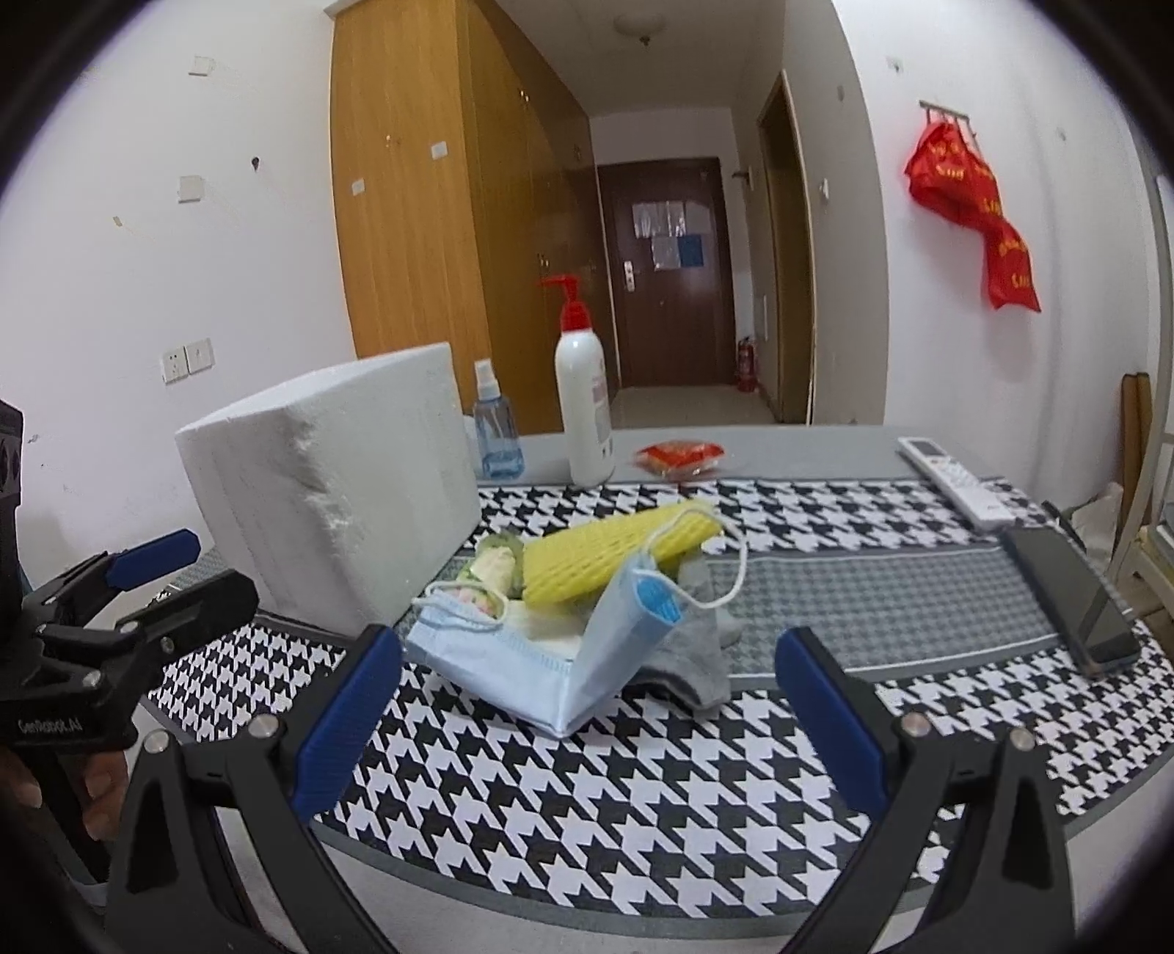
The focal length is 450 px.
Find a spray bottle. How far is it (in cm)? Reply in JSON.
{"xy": [496, 433], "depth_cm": 46.2}
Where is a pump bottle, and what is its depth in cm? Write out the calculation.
Position in the image: (584, 396)
Edge pixels: (556, 383), (606, 377)
Span in pixels = √((606 - 556)² + (383 - 377)²) = 50 px
Actual span ≈ 4.7 cm
Distance from the camera = focal length · actual span / span in pixels = 450 · 4.7 / 50 = 42.3 cm
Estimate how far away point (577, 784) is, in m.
0.167
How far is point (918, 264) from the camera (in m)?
0.908
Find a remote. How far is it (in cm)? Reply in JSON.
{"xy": [954, 481], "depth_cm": 31.1}
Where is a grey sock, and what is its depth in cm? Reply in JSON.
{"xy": [690, 661], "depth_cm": 19.5}
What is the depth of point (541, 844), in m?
0.141
